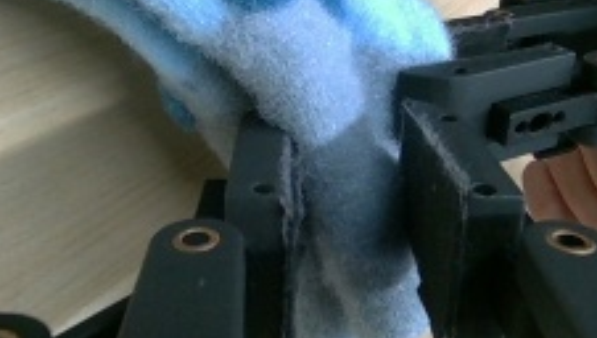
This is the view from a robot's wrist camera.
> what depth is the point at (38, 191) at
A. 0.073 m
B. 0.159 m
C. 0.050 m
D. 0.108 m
D. 0.108 m
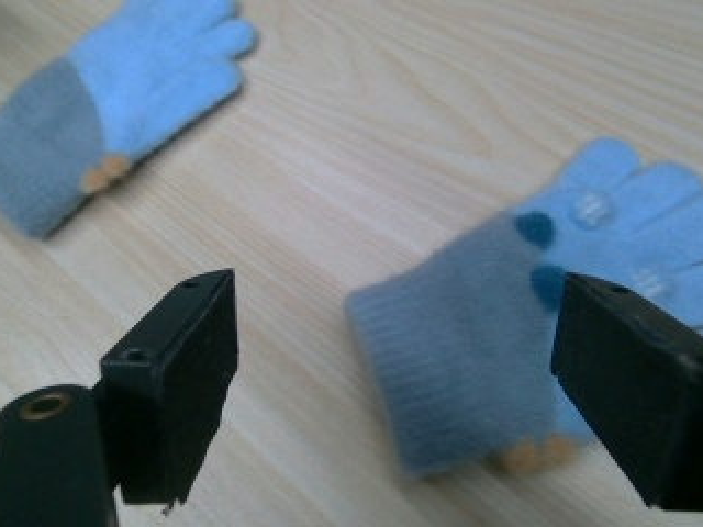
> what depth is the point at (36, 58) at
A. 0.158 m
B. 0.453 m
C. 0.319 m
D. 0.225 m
D. 0.225 m
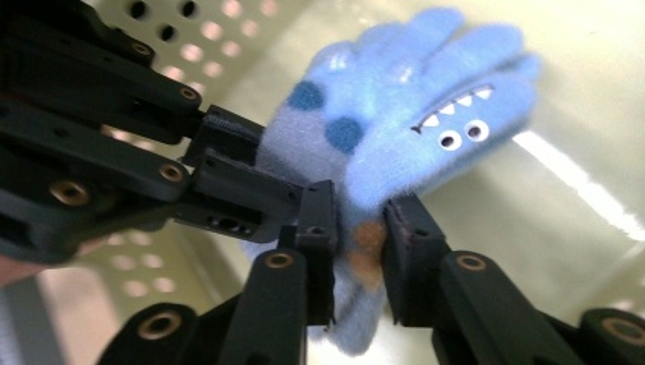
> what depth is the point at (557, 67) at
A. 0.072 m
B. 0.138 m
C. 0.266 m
B. 0.138 m
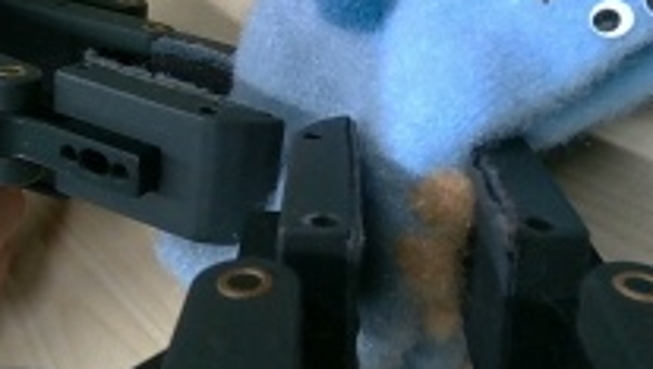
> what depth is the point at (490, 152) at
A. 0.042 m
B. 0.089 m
B. 0.089 m
